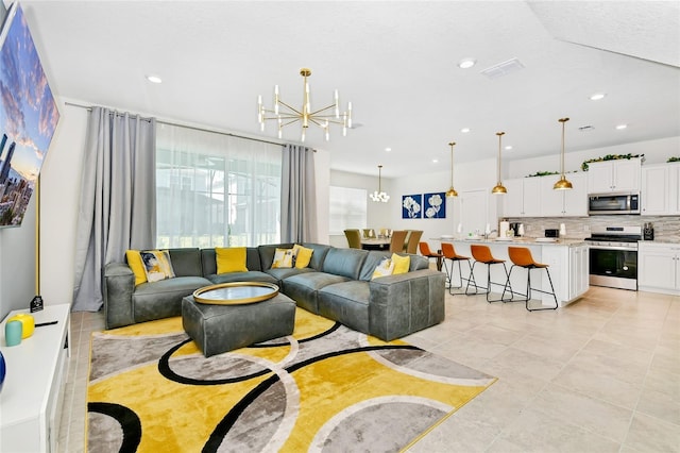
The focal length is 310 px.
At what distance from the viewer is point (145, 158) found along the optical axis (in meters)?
4.42

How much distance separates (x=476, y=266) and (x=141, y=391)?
16.7 ft

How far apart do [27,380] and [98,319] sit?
2.75m

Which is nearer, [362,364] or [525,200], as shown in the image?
[362,364]

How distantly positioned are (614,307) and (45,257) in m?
7.53

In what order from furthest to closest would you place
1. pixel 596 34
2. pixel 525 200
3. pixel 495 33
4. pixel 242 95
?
pixel 525 200
pixel 242 95
pixel 495 33
pixel 596 34

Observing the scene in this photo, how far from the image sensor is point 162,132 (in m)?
4.64

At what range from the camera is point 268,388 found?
7.20ft

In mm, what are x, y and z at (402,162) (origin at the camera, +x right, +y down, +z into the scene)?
(1547, -1600, 7801)

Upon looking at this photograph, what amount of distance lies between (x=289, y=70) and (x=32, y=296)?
357 cm

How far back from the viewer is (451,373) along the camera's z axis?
2439 millimetres

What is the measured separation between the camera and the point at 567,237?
6539 mm

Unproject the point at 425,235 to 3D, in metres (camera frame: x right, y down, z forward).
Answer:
(2.57, 0.27, 9.40)

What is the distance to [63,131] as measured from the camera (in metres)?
3.99

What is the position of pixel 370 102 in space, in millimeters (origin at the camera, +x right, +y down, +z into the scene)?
(388, -1585, 4012)

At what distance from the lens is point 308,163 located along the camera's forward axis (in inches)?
243

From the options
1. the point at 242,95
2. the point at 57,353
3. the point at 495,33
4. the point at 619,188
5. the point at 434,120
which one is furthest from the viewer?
the point at 619,188

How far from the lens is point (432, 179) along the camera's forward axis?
9.20 metres

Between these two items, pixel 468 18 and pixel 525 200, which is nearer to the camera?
pixel 468 18

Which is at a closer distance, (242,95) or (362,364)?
(362,364)

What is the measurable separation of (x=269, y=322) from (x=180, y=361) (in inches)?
31.1

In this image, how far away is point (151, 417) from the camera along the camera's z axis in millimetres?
1875

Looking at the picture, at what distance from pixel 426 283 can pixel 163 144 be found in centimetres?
420
